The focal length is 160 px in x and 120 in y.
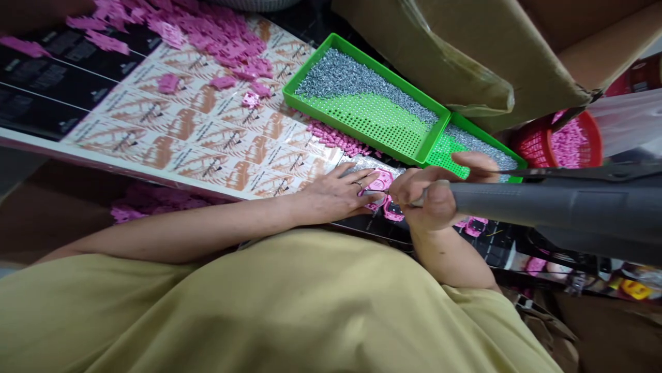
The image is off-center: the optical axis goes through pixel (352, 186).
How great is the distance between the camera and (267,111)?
0.773ft

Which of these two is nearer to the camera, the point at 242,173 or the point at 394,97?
the point at 242,173

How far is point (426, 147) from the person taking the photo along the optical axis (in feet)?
1.012

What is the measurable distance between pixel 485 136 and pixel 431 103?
0.481ft

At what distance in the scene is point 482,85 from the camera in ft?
0.827

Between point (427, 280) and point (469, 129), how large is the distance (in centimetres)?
35.4

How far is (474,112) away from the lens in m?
0.278

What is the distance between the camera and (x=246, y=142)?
22.5 centimetres

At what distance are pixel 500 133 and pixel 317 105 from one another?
1.446 feet

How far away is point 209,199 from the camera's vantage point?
21.4cm

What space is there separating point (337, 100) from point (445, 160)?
0.797 ft

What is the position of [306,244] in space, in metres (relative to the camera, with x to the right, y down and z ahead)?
(-0.055, 0.092, 0.195)

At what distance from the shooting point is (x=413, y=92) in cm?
28.1

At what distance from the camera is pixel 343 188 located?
0.214 meters

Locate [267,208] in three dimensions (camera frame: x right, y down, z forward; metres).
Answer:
(-0.099, 0.035, 0.189)

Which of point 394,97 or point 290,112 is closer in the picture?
point 290,112

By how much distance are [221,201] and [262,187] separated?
0.182 ft

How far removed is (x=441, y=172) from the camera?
0.140 meters

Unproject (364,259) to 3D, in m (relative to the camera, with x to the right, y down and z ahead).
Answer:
(0.013, 0.116, 0.194)

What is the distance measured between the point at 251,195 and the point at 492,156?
46.6 cm
